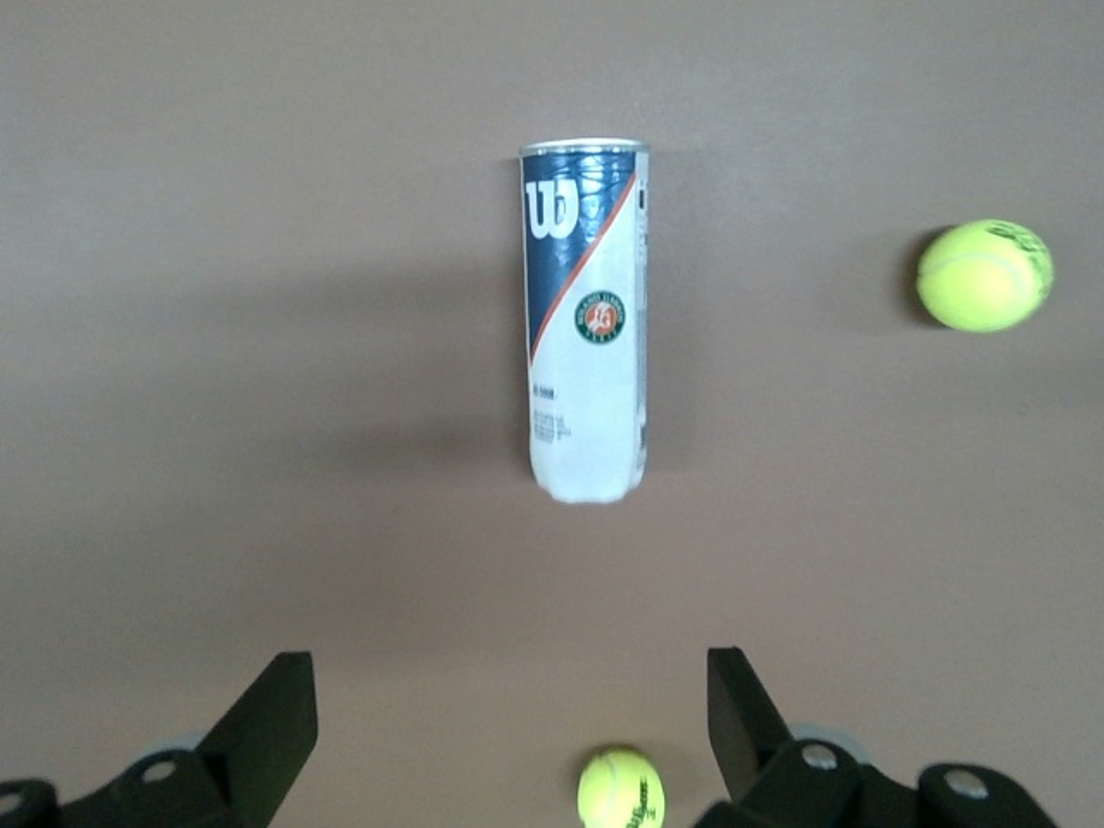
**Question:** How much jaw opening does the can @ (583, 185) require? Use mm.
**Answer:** Something like 70 millimeters.

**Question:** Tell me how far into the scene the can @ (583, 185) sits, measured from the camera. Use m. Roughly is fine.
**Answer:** Roughly 0.36 meters.

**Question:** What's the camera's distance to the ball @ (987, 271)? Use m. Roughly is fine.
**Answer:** Estimated at 0.38 meters.

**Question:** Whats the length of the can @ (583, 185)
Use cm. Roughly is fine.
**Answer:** I'd guess 21 centimeters.

